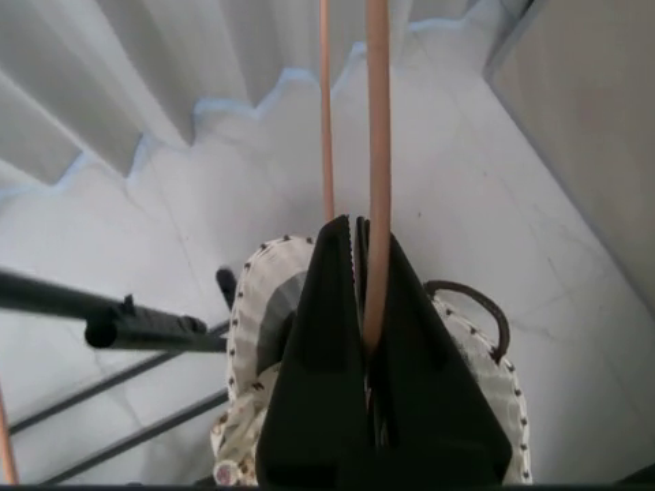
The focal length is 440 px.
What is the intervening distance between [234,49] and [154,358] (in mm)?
721

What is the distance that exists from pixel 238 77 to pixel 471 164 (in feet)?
2.069

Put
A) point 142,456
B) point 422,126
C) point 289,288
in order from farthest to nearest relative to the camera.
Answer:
point 422,126
point 142,456
point 289,288

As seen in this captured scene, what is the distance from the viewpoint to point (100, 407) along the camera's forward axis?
100.7cm

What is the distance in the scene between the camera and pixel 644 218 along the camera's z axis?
983 mm

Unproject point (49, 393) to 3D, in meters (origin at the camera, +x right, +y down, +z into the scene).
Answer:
(-0.656, 0.350, 1.013)

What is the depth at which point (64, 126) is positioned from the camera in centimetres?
87.5

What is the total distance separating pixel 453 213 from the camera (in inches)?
44.78

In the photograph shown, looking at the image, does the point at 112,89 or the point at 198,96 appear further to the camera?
the point at 198,96

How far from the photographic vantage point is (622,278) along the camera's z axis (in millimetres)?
1100

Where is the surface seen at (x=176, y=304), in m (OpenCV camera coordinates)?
(-0.369, 0.144, 1.066)

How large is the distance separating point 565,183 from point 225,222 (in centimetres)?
87.7

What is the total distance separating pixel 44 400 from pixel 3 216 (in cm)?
47.8

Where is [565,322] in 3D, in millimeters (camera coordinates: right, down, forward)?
(579, 188, 1083)

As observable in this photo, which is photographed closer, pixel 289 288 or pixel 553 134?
pixel 289 288

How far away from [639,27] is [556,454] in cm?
90.9

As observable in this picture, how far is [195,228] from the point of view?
1.113 meters

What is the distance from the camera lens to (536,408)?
103.1cm

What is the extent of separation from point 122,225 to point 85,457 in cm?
55.2

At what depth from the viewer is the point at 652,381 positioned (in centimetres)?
104.7

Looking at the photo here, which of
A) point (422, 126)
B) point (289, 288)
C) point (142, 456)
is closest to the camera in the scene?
point (289, 288)

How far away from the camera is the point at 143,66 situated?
84.5 centimetres

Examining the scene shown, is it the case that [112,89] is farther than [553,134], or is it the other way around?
[553,134]
